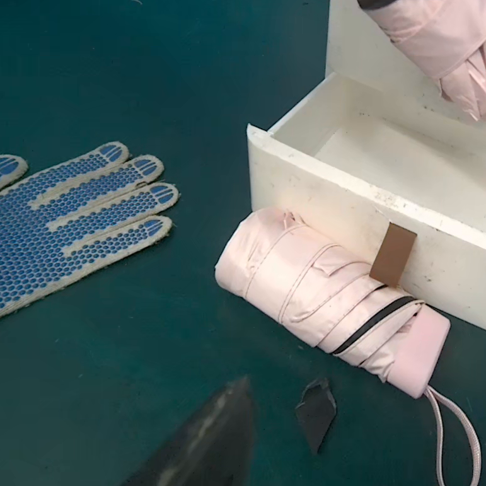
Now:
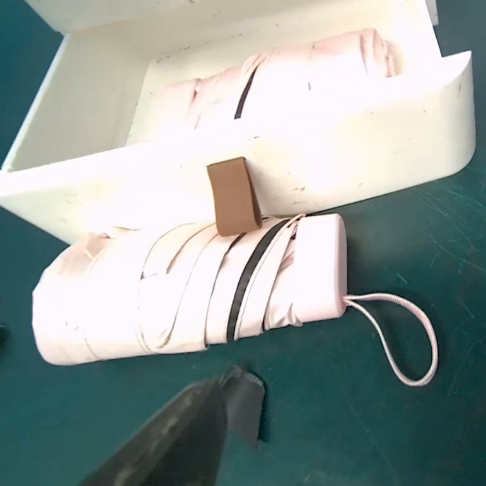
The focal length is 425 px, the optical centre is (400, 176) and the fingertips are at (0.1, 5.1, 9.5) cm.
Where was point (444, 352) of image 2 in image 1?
out of view
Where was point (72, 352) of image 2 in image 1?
[236, 279]
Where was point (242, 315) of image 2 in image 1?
[357, 343]
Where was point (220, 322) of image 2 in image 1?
[340, 336]
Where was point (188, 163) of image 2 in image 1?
[381, 212]
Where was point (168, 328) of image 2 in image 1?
[307, 313]
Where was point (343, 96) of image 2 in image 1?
out of view
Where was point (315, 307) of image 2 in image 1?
[406, 378]
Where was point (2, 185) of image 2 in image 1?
[260, 145]
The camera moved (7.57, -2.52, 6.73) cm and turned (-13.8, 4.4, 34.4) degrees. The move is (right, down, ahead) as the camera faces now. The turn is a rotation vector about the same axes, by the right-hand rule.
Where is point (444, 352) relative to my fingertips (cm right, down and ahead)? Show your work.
Same point in image 1: out of view, so can't triangulate
Depth ≈ 21.9 cm
Right of the camera ≈ 2.3 cm
Down from the camera ≈ 8.5 cm
Offset = (right, down, depth) - fingertips = (2.3, 8.5, 21.9) - (0.1, 5.1, 9.5) = (2.2, 3.4, 12.4) cm
Would the fingertips close on that exact spot? no
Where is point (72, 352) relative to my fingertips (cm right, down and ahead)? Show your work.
Same point in image 1: (236, 279)
Lens distortion: small
Without the rotation = (236, 279) rotated by (13.8, -4.4, -34.4) degrees = (265, 263)
Shift in x = 265 - 72 = 193 px
Pixels from centre = 265 - 400 = -135 px
Depth = (focal length × move right - pixels from centre × move ahead) / shift = (425 × 7.57 - (-135) × 6.73) / 193 = (3217.25 - (-908.55)) / 193 = 4125.8 / 193 = 21.4 cm
Right of the camera ≈ -16.6 cm
Down from the camera ≈ 8.3 cm
Offset = (right, down, depth) - fingertips = (-16.6, 8.3, 21.4) - (0.1, 5.1, 9.5) = (-16.7, 3.2, 11.9) cm
Would the fingertips close on that exact spot? no
